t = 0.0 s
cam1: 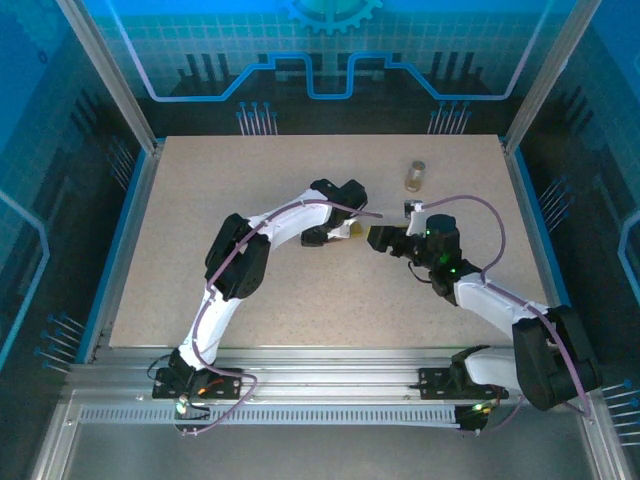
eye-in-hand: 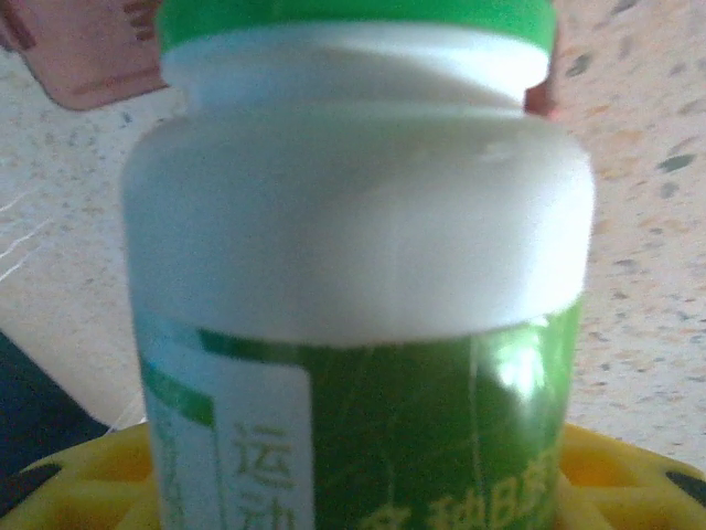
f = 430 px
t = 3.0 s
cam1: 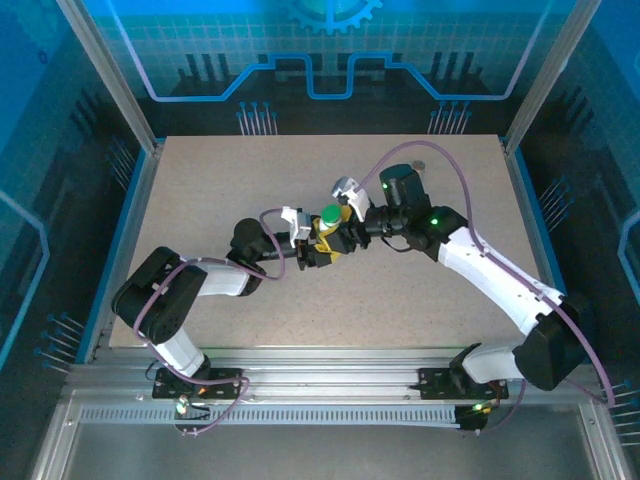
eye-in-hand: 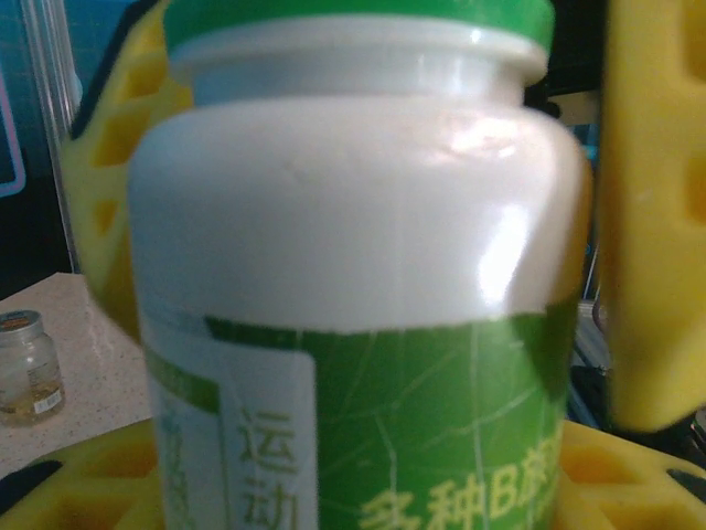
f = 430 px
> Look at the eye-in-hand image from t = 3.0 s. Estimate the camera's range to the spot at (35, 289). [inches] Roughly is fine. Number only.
25
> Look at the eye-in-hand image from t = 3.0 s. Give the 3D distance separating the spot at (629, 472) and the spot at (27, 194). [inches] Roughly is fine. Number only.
31
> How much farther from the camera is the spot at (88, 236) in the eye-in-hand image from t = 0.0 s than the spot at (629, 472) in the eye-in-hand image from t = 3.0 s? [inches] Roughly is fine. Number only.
5
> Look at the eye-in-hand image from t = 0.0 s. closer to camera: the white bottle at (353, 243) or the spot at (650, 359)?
white bottle at (353, 243)
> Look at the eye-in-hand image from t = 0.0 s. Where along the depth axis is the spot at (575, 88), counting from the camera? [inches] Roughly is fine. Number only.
3
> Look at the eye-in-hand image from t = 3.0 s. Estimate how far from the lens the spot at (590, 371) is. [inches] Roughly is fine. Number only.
20
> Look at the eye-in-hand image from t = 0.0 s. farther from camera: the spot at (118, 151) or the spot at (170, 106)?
spot at (118, 151)
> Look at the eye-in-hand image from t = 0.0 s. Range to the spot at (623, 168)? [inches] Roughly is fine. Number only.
3
